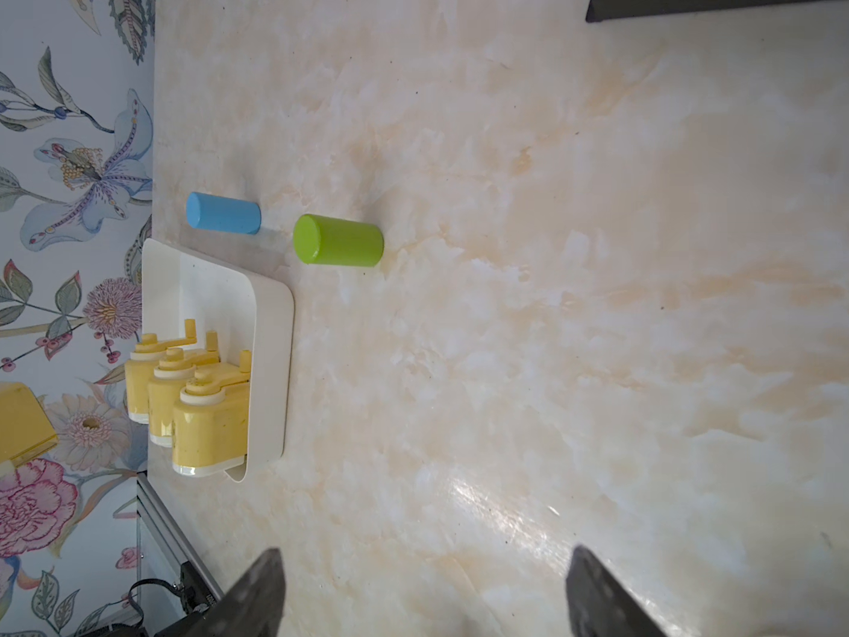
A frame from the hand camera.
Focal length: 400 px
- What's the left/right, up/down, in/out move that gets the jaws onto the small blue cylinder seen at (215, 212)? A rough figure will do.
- 19 cm to the left / 3 cm up / 31 cm forward.
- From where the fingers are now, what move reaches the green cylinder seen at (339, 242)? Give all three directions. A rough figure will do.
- 6 cm to the left / 3 cm up / 20 cm forward.
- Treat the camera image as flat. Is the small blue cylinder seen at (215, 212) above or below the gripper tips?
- Above.
